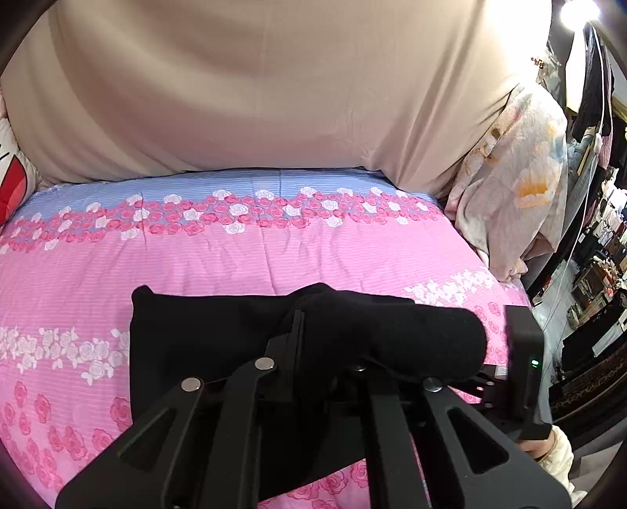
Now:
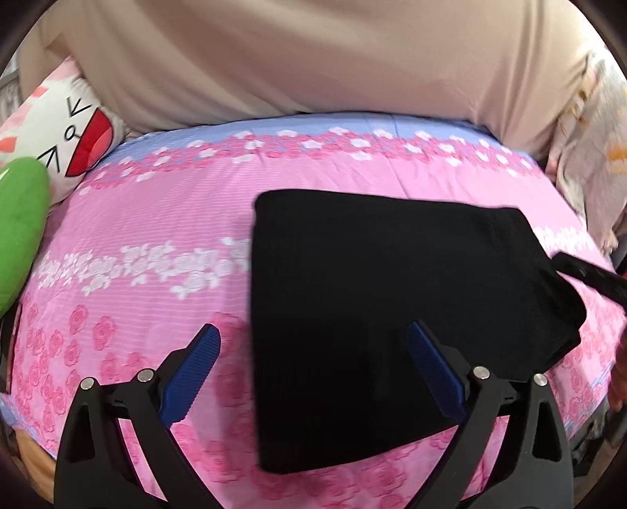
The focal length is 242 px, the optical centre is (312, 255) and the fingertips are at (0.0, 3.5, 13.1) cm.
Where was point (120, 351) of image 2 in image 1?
[58, 425]
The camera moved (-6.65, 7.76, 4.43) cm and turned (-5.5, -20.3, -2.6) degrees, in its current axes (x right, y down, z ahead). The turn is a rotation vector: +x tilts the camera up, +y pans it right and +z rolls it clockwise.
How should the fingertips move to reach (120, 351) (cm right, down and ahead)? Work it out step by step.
Same point in image 1: (58, 425)
Lens distortion: too large to triangulate
Estimated depth ≈ 15.9 cm
Right of the camera ≈ -17.9 cm
Down from the camera ≈ 9.0 cm
From the fingertips = (right, down, depth) − fingertips = (-17.9, 9.0, 15.9) − (0.0, 3.5, 13.1) = (-17.9, 5.5, 2.8) cm
If I closed now, would that point be between the fingertips? no
